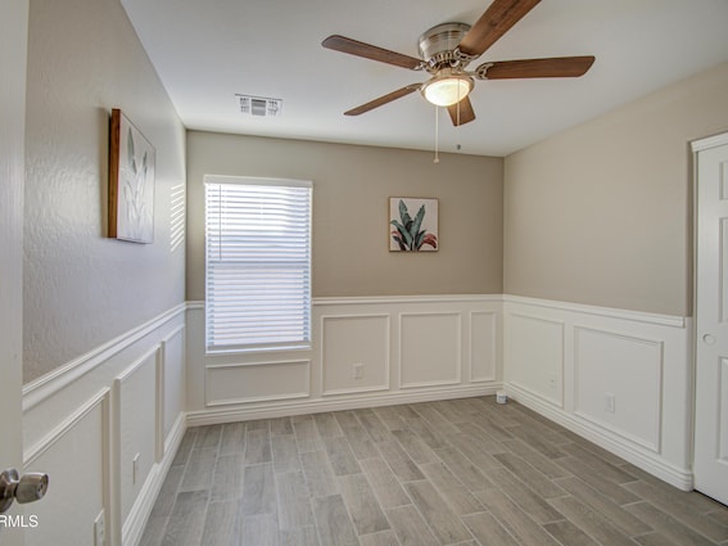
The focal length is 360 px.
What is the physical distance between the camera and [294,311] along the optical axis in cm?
337

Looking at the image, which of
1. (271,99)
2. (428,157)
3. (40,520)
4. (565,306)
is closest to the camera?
(40,520)

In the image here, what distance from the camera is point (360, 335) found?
3.52m

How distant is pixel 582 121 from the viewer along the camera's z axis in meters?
2.94

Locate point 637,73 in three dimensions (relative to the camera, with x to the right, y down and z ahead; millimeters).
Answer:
(1646, -1199, 2204)

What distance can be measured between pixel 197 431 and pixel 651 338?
3.51 metres

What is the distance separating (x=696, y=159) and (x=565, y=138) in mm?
1052

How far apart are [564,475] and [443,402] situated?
1.35m

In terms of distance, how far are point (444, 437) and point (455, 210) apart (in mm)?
2194

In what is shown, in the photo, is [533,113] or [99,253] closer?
[99,253]

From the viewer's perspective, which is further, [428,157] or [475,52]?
[428,157]

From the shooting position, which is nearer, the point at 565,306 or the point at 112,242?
the point at 112,242

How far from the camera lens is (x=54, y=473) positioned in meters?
1.09

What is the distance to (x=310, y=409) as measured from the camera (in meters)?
3.37

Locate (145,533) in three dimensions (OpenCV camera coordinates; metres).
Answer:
(-1.13, 1.35, 1.85)

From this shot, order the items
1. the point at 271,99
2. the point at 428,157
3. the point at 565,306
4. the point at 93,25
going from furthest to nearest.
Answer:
1. the point at 428,157
2. the point at 565,306
3. the point at 271,99
4. the point at 93,25

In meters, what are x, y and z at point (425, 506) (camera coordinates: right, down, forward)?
(0.36, 1.36, 2.10)

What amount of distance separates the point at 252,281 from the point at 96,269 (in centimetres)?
191

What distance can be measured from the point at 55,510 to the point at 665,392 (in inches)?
127

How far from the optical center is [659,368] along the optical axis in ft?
8.03

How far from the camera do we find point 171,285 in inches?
102

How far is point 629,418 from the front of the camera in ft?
8.61

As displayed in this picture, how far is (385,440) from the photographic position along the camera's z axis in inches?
114
